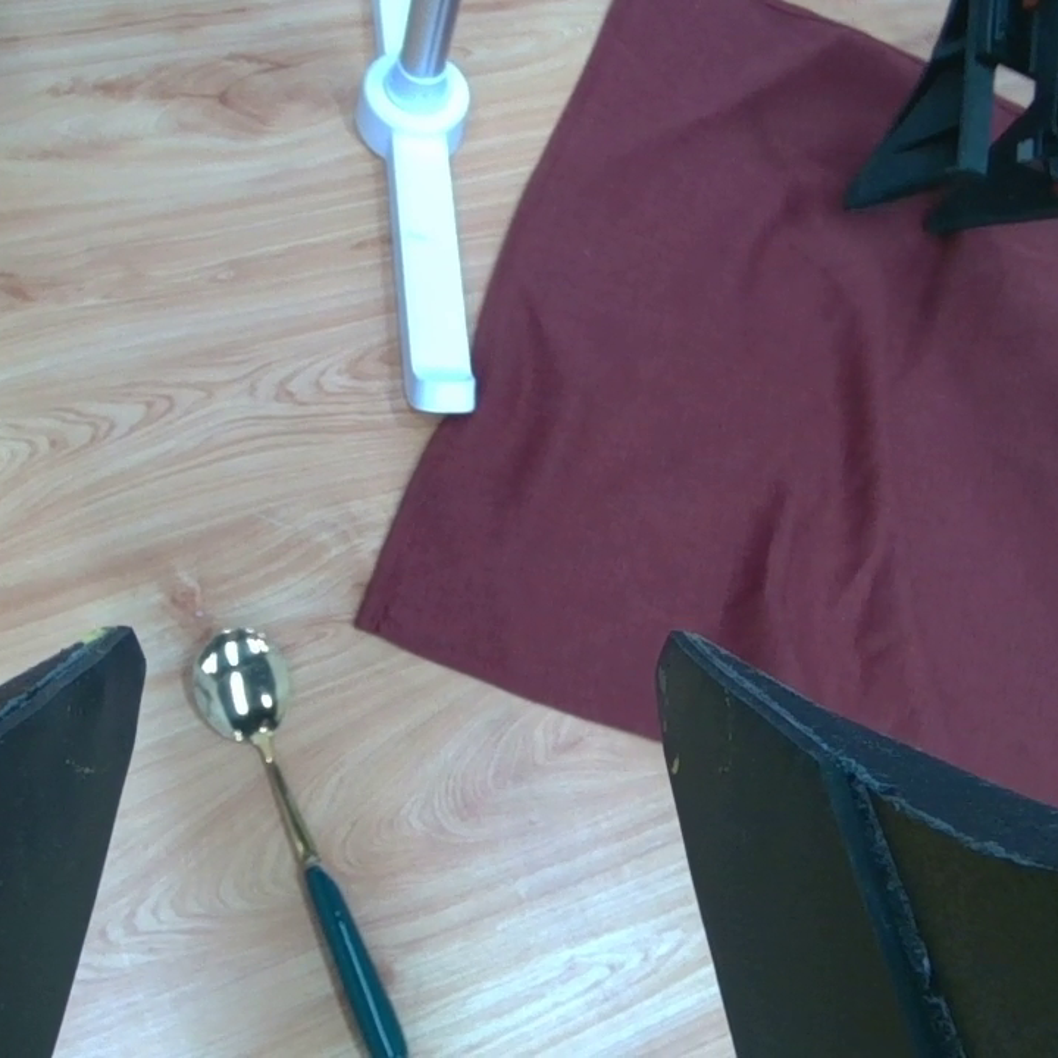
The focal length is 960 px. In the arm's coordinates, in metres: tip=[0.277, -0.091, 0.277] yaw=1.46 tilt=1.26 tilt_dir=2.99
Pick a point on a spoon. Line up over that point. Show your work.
Spoon: at (243, 678)
Where the gripper would land: (303, 821)
Gap right in the image: about -0.028 m
Gap up in the image: about 0.053 m
Image right, in the arm's axes = (cos(yaw), sin(yaw)) = (cos(1.46), sin(1.46)) = (0.111, 0.994)
Image up, in the arm's axes = (-sin(yaw), cos(yaw)) = (-0.994, 0.111)
Move = gap right * image right + gap up * image up = -0.028 * (0.111, 0.994) + 0.053 * (-0.994, 0.111) = (-0.056, -0.022) m
New position = tip + move = (0.277, -0.091) + (-0.056, -0.022) = (0.221, -0.113) m
Distance to move = sqrt((-0.056)^2 + (-0.022)^2) = 0.060 m
Lined up to begin with (within 0.02 m)? 0.060 >= 0.02, so no
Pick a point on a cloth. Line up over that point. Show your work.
Cloth: at (876, 450)
Where the gripper would land: (303, 821)
Gap right in the image: about 0.293 m
Gap up in the image: about 0.198 m
Image right, in the arm's axes = (cos(yaw), sin(yaw)) = (cos(1.46), sin(1.46)) = (0.111, 0.994)
Image up, in the arm's axes = (-sin(yaw), cos(yaw)) = (-0.994, 0.111)
Move = gap right * image right + gap up * image up = 0.293 * (0.111, 0.994) + 0.198 * (-0.994, 0.111) = (-0.164, 0.313) m
New position = tip + move = (0.277, -0.091) + (-0.164, 0.313) = (0.113, 0.222) m
Distance to move = sqrt((-0.164)^2 + 0.313^2) = 0.353 m
Lined up to begin with (within 0.02 m)? 0.353 >= 0.02, so no
